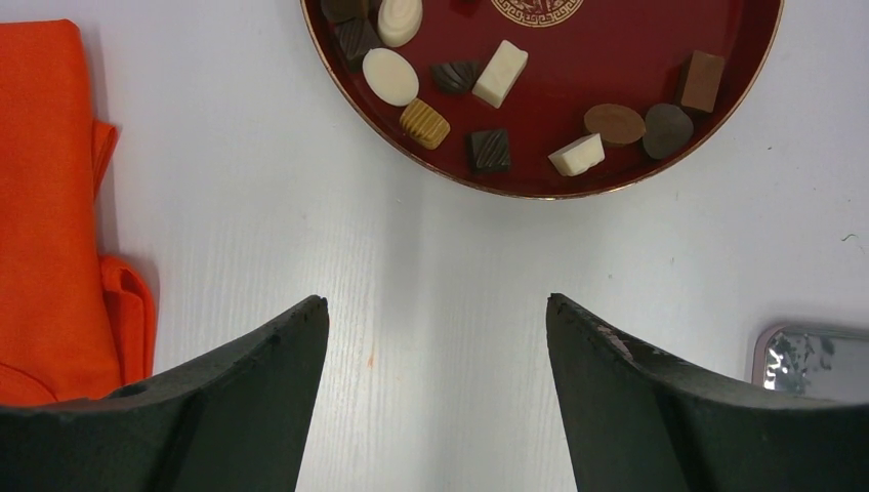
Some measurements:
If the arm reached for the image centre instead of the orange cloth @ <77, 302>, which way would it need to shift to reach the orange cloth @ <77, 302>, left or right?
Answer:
Left
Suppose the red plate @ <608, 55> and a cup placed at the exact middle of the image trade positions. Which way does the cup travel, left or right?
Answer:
Right
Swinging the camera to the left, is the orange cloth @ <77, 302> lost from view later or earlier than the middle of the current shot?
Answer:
Later
